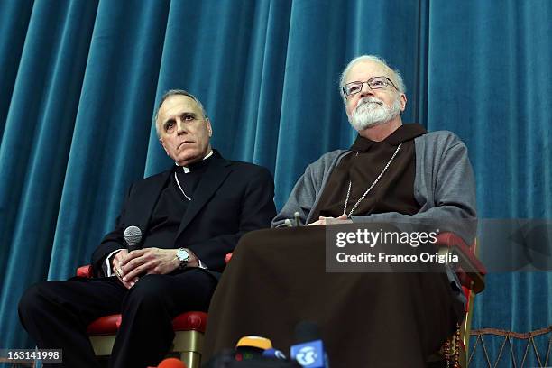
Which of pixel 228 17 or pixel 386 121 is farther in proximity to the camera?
pixel 228 17

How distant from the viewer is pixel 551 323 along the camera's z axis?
271 cm

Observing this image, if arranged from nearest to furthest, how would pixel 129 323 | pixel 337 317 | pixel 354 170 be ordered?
1. pixel 337 317
2. pixel 129 323
3. pixel 354 170

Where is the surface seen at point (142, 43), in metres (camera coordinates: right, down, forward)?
(-0.70, -0.74, 3.82)

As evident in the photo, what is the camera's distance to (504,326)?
9.25ft

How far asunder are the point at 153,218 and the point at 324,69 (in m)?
1.10

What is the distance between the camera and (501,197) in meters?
2.95

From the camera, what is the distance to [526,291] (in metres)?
2.82

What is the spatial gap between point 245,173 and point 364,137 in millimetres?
488

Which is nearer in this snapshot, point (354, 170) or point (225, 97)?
point (354, 170)

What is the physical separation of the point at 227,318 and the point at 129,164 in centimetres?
189

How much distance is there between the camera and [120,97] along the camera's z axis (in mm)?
3764

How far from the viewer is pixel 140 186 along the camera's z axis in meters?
3.07

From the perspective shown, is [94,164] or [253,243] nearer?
[253,243]

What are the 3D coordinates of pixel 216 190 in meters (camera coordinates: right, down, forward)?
(-0.23, 0.03, 2.82)

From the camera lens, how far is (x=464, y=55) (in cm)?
320

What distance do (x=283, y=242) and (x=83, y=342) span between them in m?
0.77

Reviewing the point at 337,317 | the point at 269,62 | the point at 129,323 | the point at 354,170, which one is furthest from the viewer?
the point at 269,62

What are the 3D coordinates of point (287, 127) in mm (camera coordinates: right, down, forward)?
(50, -251, 3236)

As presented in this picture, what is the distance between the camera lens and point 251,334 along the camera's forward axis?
1.87 metres

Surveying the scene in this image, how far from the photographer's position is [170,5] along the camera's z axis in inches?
150

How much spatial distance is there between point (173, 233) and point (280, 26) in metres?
1.30

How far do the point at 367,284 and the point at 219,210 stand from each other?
105cm
